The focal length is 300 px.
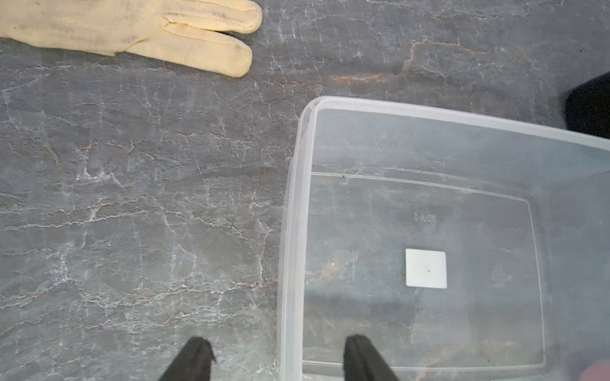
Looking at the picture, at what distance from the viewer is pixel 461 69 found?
0.339 m

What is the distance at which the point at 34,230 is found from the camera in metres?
0.201

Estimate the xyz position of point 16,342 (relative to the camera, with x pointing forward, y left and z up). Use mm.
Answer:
(189, 202, -100)

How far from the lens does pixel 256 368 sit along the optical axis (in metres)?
0.232

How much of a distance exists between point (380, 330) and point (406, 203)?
0.354ft

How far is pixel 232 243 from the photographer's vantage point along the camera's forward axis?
0.241 meters

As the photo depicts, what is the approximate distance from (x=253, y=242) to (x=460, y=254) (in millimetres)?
194

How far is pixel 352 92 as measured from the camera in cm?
29.7

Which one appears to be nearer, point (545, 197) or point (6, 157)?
point (6, 157)

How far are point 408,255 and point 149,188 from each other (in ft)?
0.760

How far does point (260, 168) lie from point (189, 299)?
115 millimetres

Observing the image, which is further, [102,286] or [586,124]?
[586,124]

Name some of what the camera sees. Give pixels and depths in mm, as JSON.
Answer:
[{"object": "small white sticker", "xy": [426, 269], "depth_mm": 287}]

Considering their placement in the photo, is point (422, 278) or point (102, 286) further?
point (422, 278)

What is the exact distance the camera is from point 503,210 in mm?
322

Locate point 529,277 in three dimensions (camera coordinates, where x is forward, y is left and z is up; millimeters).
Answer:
(317, -213, -78)

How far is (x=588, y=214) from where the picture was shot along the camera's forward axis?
0.351 meters

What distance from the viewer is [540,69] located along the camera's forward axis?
0.372 m
